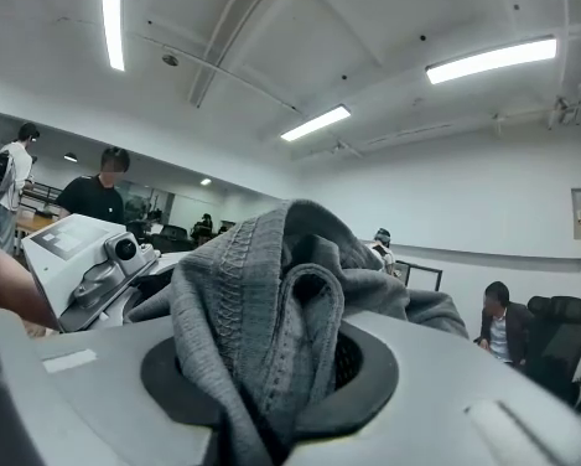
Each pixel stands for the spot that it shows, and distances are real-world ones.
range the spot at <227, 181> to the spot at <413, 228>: 3.35 m
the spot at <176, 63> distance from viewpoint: 1.27 m
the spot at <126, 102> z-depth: 2.01 m
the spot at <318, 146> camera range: 3.64 m
